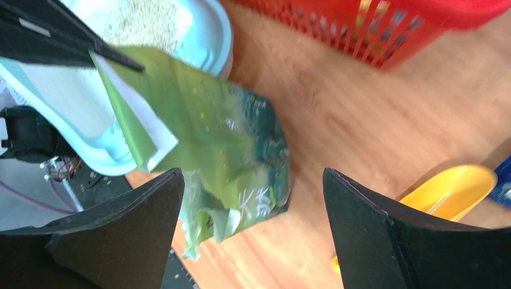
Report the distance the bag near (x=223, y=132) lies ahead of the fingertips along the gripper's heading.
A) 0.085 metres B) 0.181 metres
A
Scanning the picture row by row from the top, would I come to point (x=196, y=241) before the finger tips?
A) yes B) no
B
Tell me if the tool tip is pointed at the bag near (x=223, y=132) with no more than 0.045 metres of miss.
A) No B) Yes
A
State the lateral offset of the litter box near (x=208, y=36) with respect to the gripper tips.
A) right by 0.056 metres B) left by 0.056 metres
B
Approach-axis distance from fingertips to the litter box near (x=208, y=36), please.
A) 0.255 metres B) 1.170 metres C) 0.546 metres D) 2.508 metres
A
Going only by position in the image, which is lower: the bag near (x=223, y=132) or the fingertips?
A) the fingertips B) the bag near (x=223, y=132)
A
